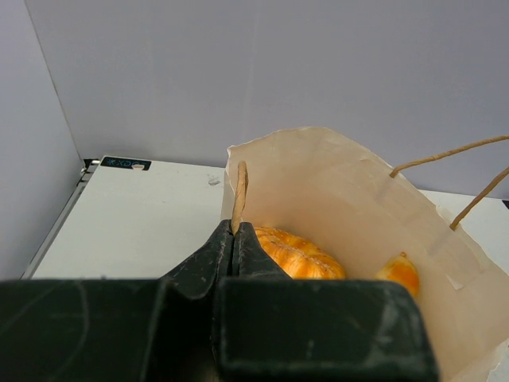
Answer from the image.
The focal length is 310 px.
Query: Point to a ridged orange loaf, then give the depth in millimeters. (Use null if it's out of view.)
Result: (298,253), 356 millimetres
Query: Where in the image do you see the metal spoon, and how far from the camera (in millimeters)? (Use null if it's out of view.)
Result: null
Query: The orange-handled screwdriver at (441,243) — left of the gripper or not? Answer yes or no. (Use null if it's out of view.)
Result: null
